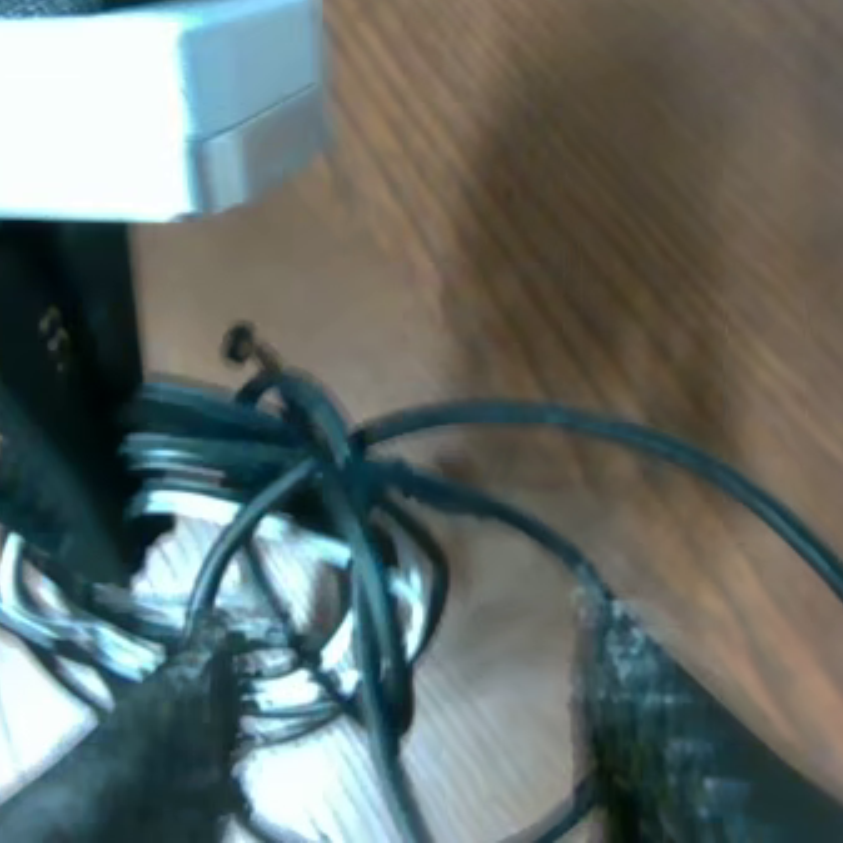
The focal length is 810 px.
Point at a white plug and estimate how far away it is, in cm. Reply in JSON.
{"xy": [138, 113], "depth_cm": 9.6}
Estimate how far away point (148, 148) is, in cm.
9.8
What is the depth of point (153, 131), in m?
0.097
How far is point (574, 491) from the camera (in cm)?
31.3
